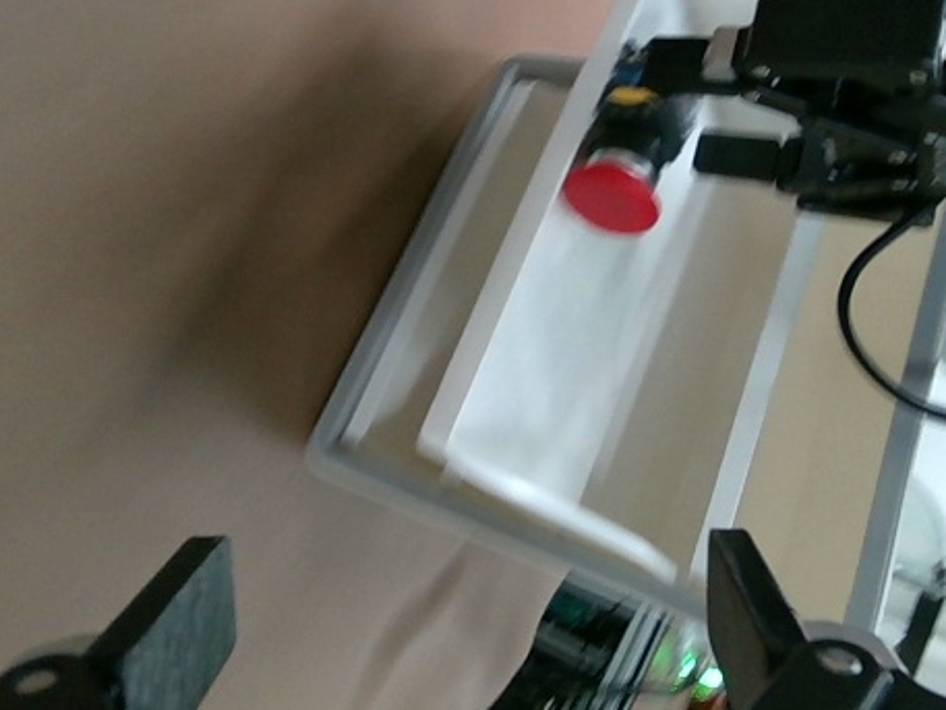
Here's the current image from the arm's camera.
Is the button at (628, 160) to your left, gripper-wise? no
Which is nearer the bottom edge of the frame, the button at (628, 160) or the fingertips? The fingertips are closer to the bottom edge than the button at (628, 160).
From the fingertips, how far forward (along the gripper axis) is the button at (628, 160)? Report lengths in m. Around 0.145 m to go.
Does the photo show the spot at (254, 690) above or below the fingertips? In the photo, the spot at (254, 690) is below the fingertips.
